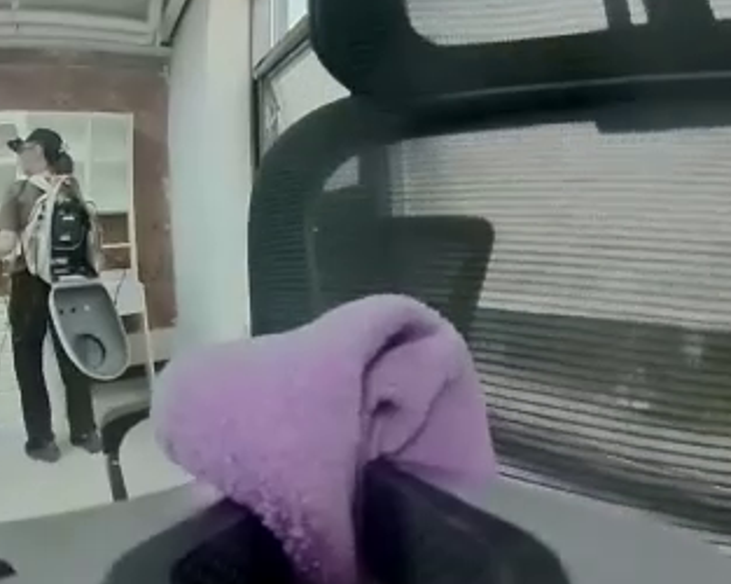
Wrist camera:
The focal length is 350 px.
[request] Please compute the straight-line distance between pixel 171,64 and pixel 225,157.
A. 43 centimeters
B. 143 centimeters
C. 24 centimeters
D. 79 centimeters
[reply] B
[request] If I'm looking through this camera, how far away is pixel 115,160?
A. 107 centimeters
B. 207 centimeters
C. 401 centimeters
D. 55 centimeters
[reply] B
[request] How far does the camera sit from pixel 113,223?
A. 115 centimeters
B. 61 centimeters
C. 215 centimeters
[reply] C
[request] please estimate depth for pixel 120,293
A. 190 centimeters
B. 48 centimeters
C. 96 centimeters
[reply] A
[request] Along the viewing direction, how far away is pixel 106,155?
A. 202 centimeters
B. 123 centimeters
C. 331 centimeters
[reply] A
[request] Pixel 162,197 and pixel 115,160: distance?
A. 25 centimeters
B. 50 centimeters
[reply] B
[request] camera to pixel 225,157 distance pls
A. 175 centimeters
B. 357 centimeters
[reply] A
[request] Camera-to-pixel 171,64 range?
A. 162 centimeters
B. 227 centimeters
C. 116 centimeters
[reply] B
